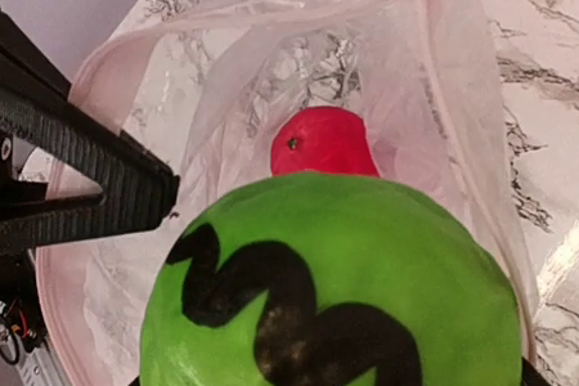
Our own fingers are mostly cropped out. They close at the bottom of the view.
Depth aside, aligning with the melon at 332,305 needs a move of 0.1 cm to the right and 4.3 cm up.
From the lens, the melon at 332,305 is about 6.0 cm away.
